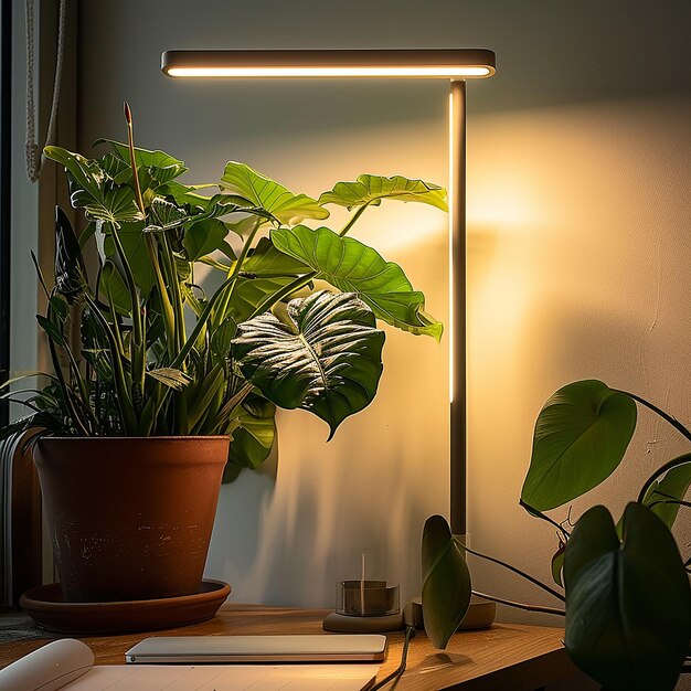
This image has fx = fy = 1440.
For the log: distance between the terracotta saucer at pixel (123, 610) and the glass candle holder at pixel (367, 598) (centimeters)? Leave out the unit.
27.7
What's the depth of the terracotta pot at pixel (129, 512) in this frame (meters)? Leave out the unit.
1.632
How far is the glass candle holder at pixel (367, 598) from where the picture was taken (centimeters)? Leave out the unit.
165.8
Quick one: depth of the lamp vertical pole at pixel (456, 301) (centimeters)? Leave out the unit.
170.5
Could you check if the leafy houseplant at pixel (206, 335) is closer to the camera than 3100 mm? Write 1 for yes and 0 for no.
1
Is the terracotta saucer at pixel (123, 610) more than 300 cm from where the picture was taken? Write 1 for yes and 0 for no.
0
